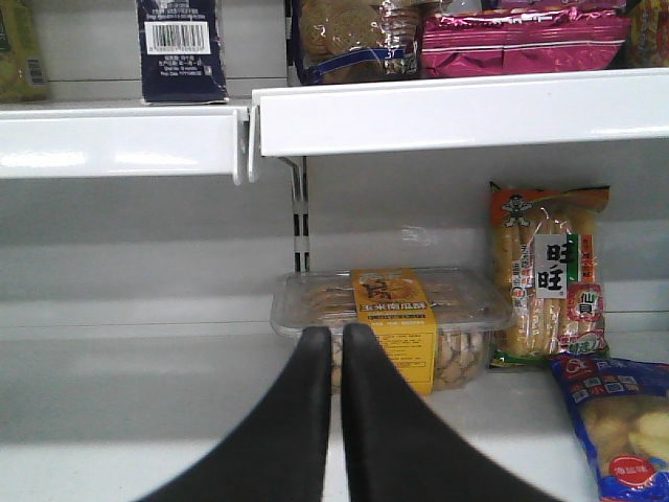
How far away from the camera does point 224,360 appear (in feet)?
1.967

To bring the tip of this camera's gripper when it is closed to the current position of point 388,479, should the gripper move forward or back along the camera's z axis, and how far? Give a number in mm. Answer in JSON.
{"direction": "back", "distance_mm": 58}

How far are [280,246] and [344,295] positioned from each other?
12.0 centimetres

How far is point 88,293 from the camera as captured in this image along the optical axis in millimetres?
644

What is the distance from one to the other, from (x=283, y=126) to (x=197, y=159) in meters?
0.046

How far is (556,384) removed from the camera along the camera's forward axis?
0.532 metres

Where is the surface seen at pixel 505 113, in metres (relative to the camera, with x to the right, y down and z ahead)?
(0.077, -0.055, 0.234)

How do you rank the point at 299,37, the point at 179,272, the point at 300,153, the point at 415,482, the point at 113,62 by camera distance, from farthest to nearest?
the point at 179,272 > the point at 113,62 > the point at 299,37 > the point at 300,153 > the point at 415,482

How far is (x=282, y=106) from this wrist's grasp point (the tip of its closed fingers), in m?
0.147

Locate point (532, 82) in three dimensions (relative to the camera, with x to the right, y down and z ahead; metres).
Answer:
(0.089, -0.069, 0.234)

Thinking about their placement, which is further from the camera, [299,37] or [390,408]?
[299,37]

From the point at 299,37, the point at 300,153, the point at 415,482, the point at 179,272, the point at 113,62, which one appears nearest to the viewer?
the point at 415,482

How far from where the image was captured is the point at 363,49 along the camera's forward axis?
1.514 feet

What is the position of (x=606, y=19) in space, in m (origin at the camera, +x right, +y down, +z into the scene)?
(0.164, -0.130, 0.315)

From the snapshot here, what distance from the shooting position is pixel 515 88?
23.4cm

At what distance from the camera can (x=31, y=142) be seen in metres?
0.247

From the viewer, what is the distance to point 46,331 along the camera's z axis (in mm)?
658

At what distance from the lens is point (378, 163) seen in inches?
23.52

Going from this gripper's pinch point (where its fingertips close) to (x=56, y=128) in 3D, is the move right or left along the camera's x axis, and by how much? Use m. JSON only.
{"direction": "left", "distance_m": 0.131}

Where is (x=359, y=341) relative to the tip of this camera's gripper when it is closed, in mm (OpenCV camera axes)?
(5, -8, -15)

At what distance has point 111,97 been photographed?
576 mm

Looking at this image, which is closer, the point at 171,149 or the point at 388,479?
the point at 388,479

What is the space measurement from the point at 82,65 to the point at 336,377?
43.0cm

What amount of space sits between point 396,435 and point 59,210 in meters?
0.639

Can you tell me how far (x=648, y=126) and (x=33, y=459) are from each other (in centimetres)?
51.8

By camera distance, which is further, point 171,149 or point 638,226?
point 638,226
